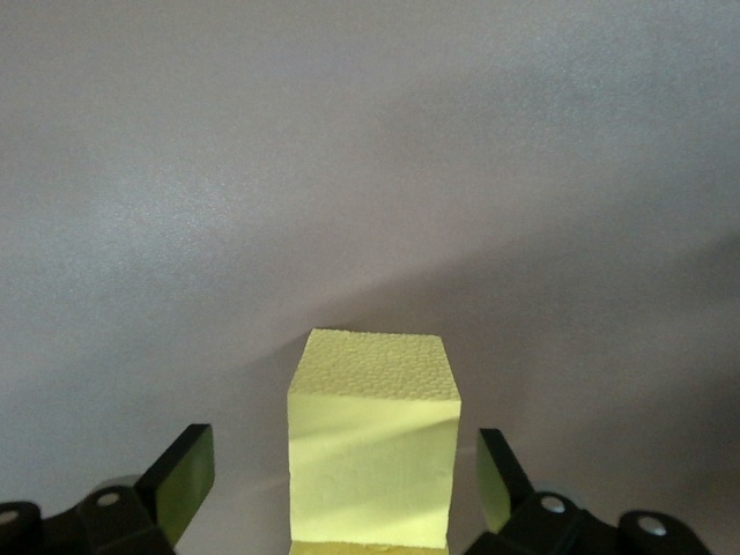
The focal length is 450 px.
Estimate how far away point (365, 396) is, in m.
0.154
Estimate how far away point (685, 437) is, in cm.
22.1
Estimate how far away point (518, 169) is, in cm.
19.1
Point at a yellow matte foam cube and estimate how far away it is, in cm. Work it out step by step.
Position in the image: (374, 398)
Edge pixels: (290, 434), (456, 442)
Size in pixels = sqrt((456 - 290)**2 + (442 - 434)**2) = 166 px
True size ~ 5.8 cm
Distance from the camera = focal length * true size / size in pixels = 450 * 5.8 / 166 = 15.7 cm
